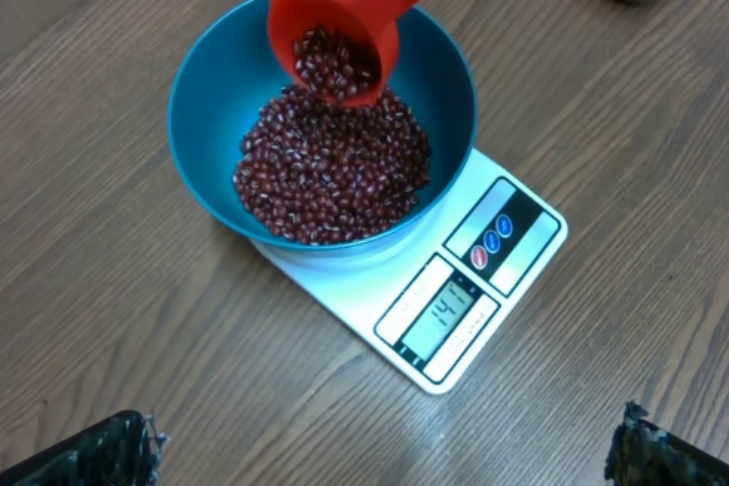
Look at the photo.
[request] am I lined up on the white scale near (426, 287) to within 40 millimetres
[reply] No
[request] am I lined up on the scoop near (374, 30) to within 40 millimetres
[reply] No
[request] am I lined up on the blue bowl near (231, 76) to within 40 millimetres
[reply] No
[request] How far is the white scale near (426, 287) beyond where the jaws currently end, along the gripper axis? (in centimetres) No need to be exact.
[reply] 21 centimetres
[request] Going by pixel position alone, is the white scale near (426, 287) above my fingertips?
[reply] Yes
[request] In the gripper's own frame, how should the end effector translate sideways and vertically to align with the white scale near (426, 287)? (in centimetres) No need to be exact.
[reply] 2 centimetres to the right and 8 centimetres down
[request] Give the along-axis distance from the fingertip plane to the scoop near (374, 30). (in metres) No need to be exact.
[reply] 0.17 metres
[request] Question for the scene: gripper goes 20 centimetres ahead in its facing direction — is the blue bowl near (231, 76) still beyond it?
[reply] Yes
